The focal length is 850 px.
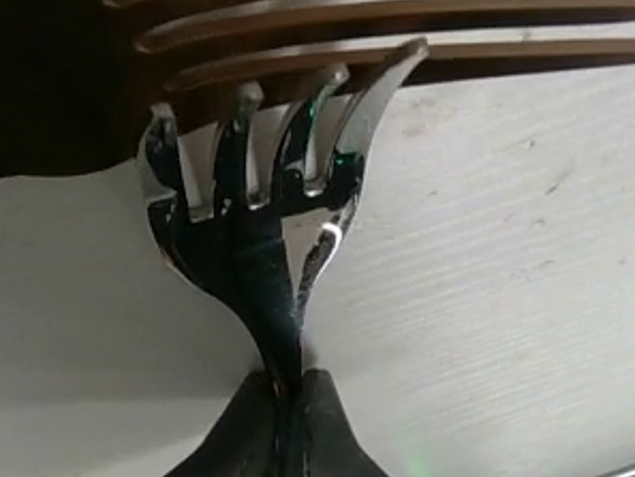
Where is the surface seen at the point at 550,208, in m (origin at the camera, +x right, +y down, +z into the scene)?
(0.036, -0.005, 0.131)

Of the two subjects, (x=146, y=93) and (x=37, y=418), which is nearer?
(x=146, y=93)

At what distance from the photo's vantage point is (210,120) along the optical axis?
90 mm

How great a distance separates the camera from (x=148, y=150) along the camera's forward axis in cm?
9.1

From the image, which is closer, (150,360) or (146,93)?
(146,93)

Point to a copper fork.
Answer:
[41, 41]

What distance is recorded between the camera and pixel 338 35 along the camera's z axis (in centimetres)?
8.6

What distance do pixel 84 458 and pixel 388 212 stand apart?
7.6 centimetres

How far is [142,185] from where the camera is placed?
9.5cm

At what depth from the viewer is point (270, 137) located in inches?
3.72

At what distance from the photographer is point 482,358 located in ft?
0.565

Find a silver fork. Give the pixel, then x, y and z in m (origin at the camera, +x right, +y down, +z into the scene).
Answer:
(255, 210), at (-0.007, -0.003, 0.101)

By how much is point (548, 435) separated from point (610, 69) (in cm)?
15.1

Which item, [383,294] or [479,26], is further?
[383,294]

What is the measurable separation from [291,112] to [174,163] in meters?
0.014

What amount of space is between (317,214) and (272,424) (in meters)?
0.030

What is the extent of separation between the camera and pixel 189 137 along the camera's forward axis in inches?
3.57

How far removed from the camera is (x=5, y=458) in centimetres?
14.2

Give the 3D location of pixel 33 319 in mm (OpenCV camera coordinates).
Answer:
(-38, 11, 112)
